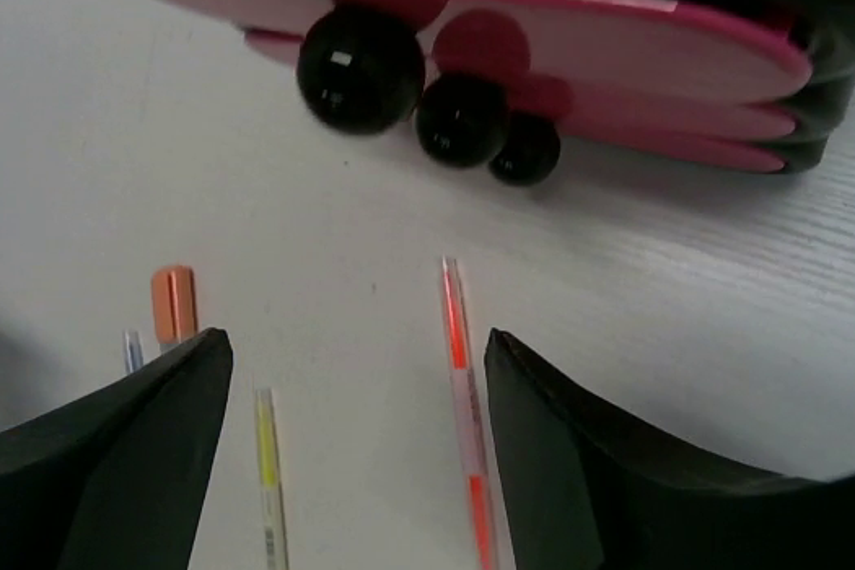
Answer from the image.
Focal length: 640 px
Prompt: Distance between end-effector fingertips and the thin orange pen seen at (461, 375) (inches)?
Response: 6.1

